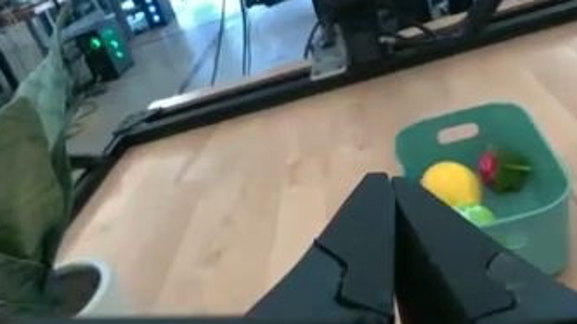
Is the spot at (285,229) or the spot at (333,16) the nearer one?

spot at (285,229)

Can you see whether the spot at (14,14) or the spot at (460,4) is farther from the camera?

spot at (14,14)

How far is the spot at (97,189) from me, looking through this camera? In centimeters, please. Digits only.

72.3

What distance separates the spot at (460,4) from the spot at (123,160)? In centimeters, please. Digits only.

68.9

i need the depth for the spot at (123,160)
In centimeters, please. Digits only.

78.8

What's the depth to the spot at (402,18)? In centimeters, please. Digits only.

74.8

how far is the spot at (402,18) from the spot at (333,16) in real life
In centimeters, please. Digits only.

10.2

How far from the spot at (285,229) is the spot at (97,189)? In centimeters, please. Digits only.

32.4

